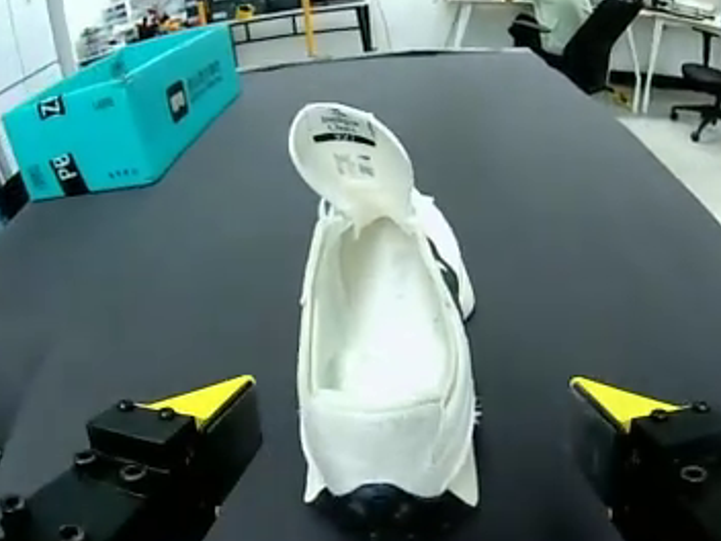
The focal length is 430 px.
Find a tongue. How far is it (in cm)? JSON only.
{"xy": [345, 150], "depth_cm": 22.0}
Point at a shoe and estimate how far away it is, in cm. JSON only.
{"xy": [382, 236], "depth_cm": 22.1}
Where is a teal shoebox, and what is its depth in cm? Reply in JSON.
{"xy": [107, 130], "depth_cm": 46.1}
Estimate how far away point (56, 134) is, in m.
0.451
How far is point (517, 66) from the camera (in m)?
0.917
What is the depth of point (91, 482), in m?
0.047
